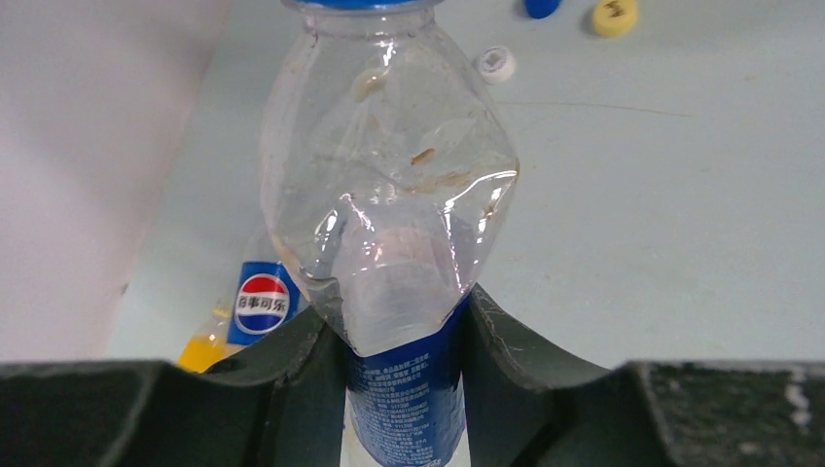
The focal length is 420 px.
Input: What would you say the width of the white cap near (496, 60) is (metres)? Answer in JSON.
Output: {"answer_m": 0.030}
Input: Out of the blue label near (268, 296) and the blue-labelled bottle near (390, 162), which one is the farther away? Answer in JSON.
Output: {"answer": "blue label"}
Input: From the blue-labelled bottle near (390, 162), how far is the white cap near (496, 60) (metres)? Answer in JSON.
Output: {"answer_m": 0.307}
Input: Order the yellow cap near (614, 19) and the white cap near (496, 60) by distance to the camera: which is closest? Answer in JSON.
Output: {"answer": "yellow cap"}
